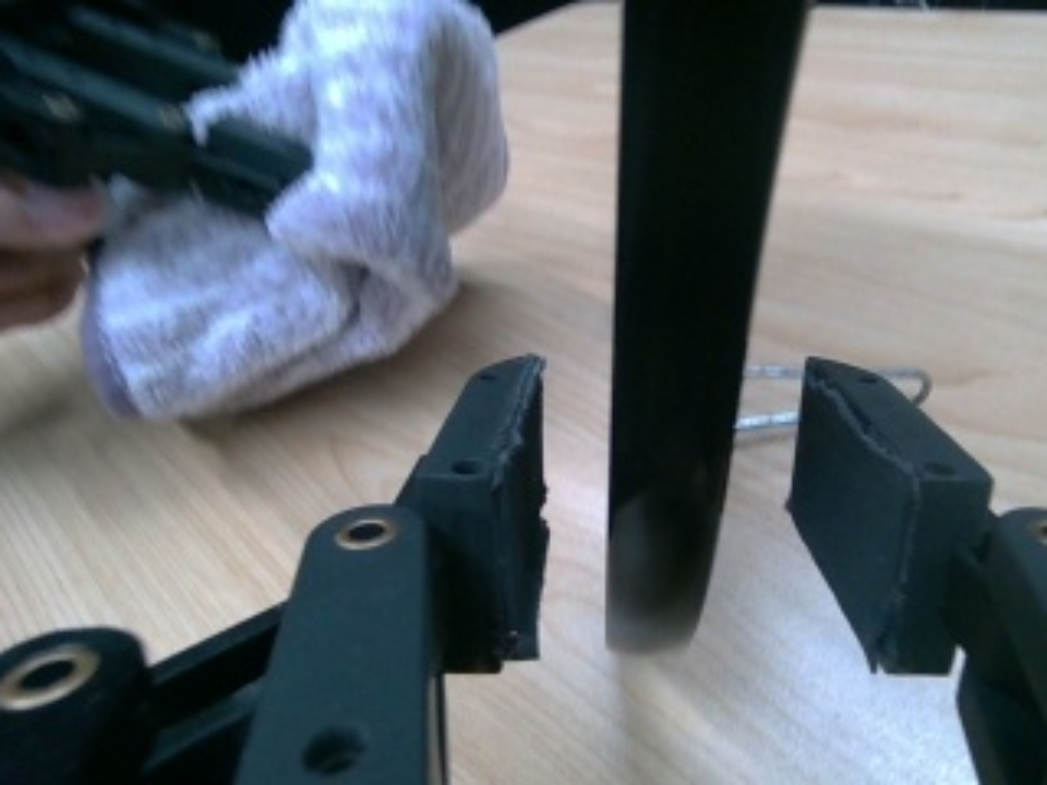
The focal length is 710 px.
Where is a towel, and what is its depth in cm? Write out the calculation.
Position in the image: (240, 302)
Edges: (105, 402), (492, 40)
Apparent size = √((492 − 105)² + (402 − 40)²) = 530 px
True size ≈ 15.4 cm
Distance from the camera = focal length × true size ÷ apparent size = 710 × 15.4 ÷ 530 = 20.6 cm
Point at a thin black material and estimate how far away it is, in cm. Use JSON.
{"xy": [708, 47], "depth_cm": 5.8}
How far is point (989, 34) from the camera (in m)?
0.40
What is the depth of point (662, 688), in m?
0.15
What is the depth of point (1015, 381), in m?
0.20
